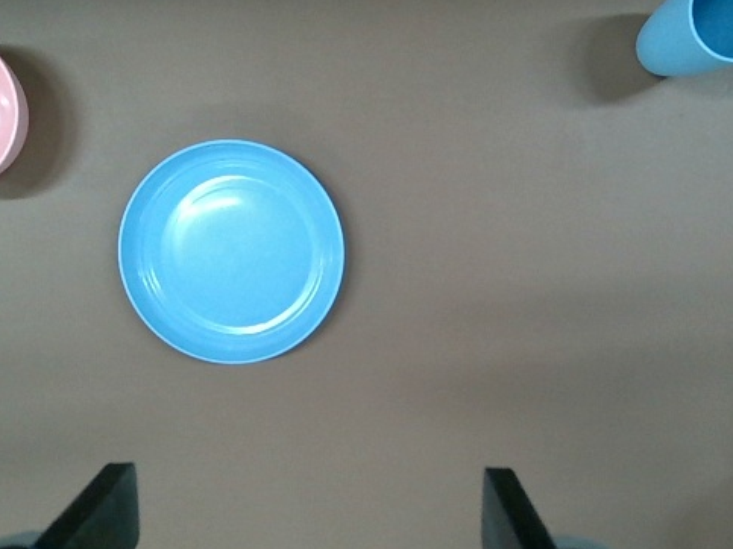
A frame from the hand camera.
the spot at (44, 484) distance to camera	0.559 meters
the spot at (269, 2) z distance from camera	0.517 meters
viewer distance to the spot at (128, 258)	0.519 meters
